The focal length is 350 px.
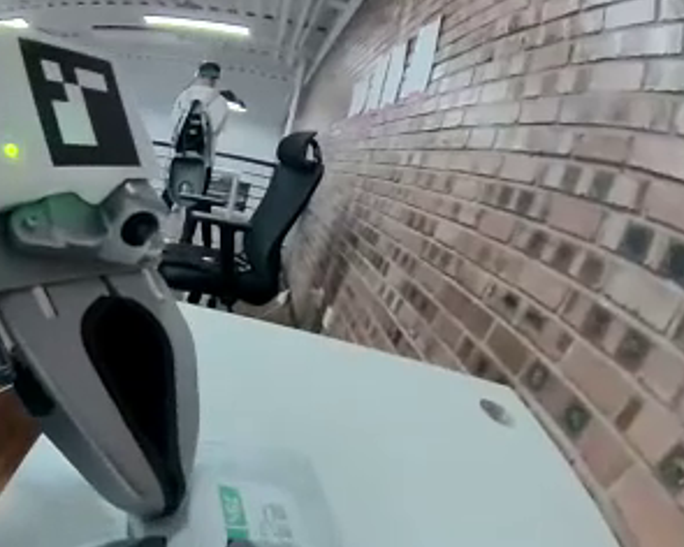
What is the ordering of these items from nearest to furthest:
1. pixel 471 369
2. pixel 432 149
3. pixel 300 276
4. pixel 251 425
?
pixel 251 425 → pixel 471 369 → pixel 432 149 → pixel 300 276

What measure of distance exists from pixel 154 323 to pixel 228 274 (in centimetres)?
131.7

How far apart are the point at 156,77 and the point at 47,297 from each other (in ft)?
17.691

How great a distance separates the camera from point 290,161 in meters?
1.634

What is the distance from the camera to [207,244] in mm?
1803

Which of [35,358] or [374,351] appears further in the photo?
[374,351]

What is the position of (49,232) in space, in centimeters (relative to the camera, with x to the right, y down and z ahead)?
(-9.7, -2.1, 9.5)

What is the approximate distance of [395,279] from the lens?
1137 millimetres

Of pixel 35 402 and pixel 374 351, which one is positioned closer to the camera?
pixel 35 402

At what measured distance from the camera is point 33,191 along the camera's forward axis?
84mm

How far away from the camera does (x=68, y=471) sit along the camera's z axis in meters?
0.144

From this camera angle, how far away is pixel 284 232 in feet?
4.931

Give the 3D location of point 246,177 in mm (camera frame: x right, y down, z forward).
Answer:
(-1297, -1439, 5109)

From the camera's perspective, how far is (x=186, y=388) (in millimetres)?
133

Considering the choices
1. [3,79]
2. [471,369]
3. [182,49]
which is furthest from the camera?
[182,49]

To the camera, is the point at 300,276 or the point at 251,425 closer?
the point at 251,425

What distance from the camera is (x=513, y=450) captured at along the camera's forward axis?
1.309 ft

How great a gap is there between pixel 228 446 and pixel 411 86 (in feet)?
4.802

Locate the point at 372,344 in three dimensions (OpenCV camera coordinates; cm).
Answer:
(10.0, 21.7, 113.8)

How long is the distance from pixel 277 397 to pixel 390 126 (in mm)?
1438

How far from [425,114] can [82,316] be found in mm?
1297

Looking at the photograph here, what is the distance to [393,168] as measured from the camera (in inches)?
55.15

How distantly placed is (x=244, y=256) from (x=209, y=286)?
0.778 ft
